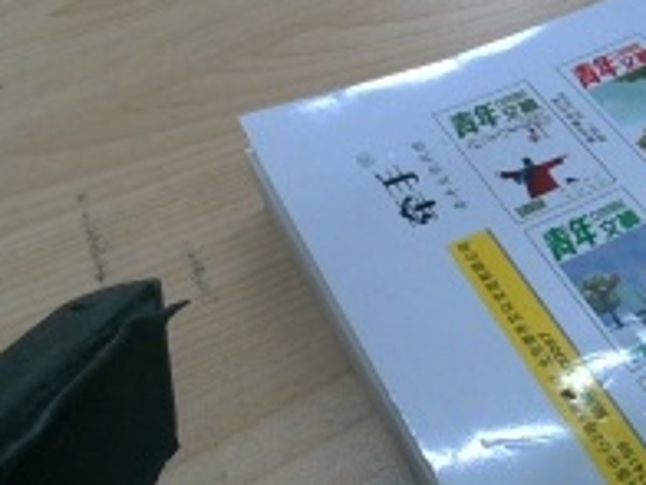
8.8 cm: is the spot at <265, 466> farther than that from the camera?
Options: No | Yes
Yes
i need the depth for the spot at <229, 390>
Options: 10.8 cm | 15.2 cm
15.2 cm
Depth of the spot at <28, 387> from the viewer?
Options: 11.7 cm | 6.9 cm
6.9 cm
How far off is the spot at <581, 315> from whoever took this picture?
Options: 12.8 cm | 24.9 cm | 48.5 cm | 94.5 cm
12.8 cm
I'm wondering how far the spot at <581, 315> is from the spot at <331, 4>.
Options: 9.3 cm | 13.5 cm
13.5 cm
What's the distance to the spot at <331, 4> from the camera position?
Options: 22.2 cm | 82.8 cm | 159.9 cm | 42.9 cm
22.2 cm
